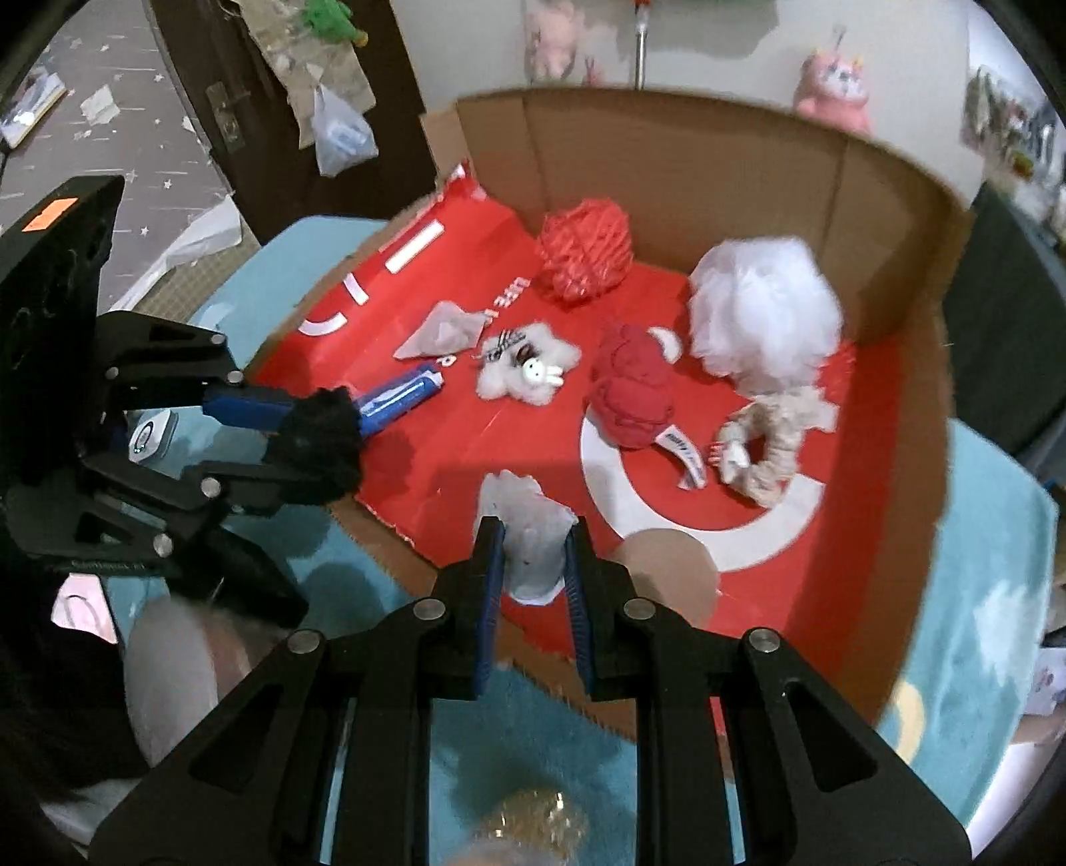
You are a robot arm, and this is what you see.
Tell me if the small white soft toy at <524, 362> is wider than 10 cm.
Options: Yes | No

No

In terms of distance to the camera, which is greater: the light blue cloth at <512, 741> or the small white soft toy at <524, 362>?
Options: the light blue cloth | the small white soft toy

the small white soft toy

